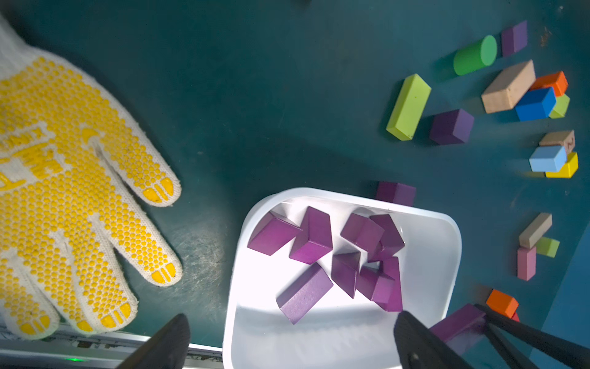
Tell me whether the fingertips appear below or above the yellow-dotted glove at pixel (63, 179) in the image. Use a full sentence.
In the image, the fingertips are below the yellow-dotted glove at pixel (63, 179).
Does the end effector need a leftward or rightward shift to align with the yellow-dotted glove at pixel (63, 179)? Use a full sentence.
Horizontally, the yellow-dotted glove at pixel (63, 179) is offset from the gripper to the left.
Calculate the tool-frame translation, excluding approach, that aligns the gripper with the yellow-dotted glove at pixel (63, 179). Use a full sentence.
The gripper should go 16.2 centimetres to the left and 3.4 centimetres up.
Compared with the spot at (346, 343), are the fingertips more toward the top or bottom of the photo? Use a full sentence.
The fingertips are closer to the top edge than the spot at (346, 343).
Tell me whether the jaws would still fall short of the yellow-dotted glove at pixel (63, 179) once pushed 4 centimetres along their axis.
yes
